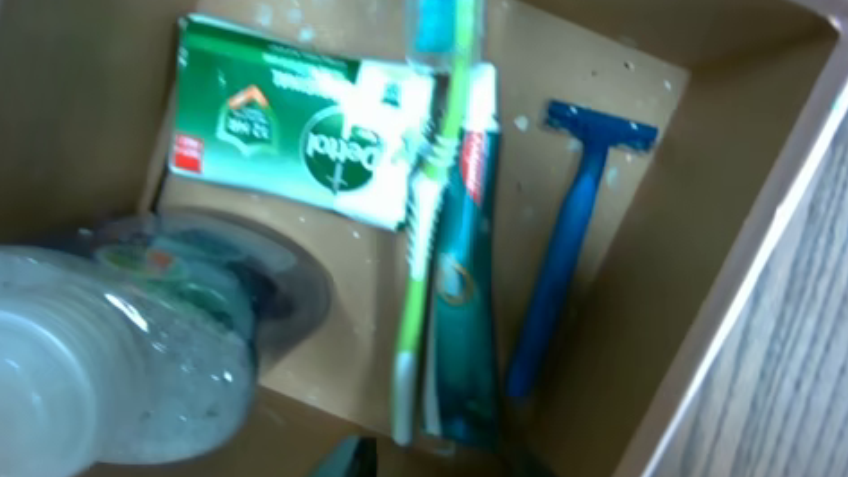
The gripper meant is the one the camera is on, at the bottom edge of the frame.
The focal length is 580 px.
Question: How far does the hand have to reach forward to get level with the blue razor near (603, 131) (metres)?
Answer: 0.145 metres.

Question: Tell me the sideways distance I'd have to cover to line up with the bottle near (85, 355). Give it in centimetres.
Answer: Left 7.1 centimetres.

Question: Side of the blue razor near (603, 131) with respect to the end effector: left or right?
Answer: Right.

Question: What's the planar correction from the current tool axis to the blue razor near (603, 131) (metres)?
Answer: Right 0.062 metres / up 0.020 metres.

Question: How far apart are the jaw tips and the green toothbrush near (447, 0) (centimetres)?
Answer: 13.4 centimetres.

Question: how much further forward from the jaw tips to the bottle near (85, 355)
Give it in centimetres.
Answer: 2.6 centimetres.

